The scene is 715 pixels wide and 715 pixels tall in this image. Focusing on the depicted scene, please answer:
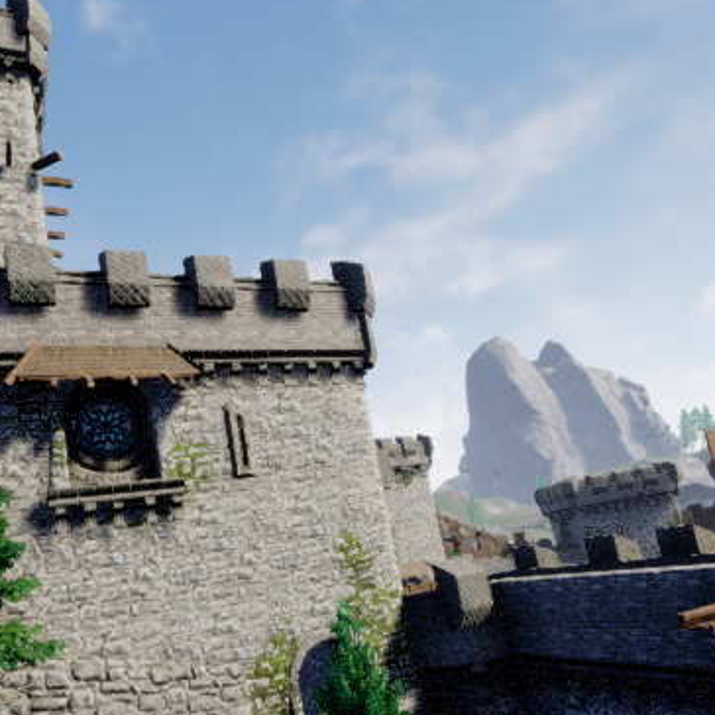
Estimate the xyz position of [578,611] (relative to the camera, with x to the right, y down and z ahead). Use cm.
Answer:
(687, 808, 1989)

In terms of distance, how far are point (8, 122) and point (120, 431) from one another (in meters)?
16.0

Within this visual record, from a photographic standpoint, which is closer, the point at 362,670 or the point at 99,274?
the point at 362,670

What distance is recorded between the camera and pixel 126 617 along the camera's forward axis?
17.2 metres

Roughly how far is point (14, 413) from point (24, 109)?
16384mm

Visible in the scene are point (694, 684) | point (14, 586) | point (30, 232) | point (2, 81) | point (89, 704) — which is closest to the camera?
point (14, 586)

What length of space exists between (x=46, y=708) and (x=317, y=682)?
1235 cm

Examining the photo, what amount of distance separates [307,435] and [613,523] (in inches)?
2162

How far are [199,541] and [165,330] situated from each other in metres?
7.15

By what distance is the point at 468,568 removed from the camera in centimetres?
2221

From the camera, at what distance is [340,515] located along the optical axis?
2212 cm

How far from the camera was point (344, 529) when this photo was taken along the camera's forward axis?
72.2ft

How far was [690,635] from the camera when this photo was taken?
17.0 meters

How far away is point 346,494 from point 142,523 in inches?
295

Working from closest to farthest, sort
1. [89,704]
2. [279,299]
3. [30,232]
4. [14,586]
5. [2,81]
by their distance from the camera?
[14,586] → [89,704] → [279,299] → [30,232] → [2,81]

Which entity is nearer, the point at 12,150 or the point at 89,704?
the point at 89,704

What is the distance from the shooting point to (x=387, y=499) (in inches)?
2404

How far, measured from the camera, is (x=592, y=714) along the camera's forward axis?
19.8 meters

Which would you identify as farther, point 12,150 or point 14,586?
point 12,150

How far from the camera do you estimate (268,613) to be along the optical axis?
19459 mm

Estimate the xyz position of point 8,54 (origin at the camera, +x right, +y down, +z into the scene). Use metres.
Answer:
(-15.26, -13.02, 27.89)

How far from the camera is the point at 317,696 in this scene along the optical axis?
40.0ft

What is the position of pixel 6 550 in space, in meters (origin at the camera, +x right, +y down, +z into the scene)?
(-7.77, 4.25, 12.54)
